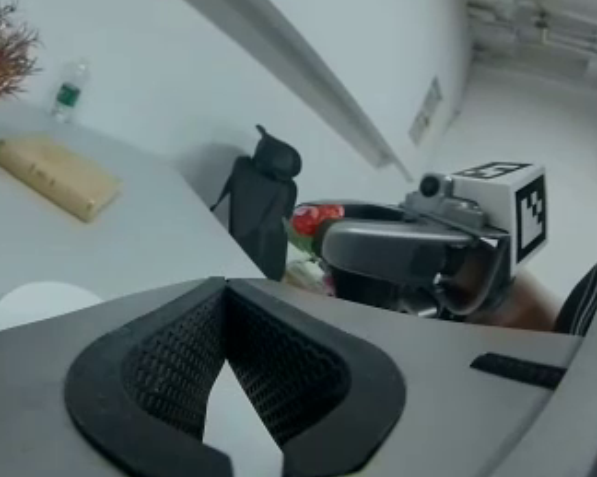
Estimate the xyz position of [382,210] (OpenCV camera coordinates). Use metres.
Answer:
(0.067, -0.020, 0.230)

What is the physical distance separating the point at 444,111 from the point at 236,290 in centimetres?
309.3

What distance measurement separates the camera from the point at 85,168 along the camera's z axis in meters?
0.430

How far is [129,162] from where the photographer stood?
0.717 metres

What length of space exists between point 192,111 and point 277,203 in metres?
0.546

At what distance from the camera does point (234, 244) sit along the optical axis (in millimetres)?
749

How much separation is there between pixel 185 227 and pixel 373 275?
1.842 ft

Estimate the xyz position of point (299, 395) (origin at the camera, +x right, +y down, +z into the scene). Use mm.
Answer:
(2, 46, 85)

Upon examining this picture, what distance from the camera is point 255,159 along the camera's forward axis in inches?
39.49

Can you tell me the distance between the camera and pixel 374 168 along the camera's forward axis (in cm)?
234.8

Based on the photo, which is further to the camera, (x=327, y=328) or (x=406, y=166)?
(x=406, y=166)

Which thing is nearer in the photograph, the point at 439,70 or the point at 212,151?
the point at 212,151

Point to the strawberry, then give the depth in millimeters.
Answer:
(316, 218), 178 millimeters

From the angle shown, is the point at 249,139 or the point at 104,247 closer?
the point at 104,247

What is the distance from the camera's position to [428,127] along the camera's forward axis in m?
2.409

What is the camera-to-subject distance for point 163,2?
23.43 inches

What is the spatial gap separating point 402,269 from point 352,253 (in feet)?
0.110

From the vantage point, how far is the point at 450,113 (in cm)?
269.6

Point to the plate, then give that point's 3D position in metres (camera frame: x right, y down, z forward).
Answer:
(45, 308), at (-0.254, 0.097, 0.228)
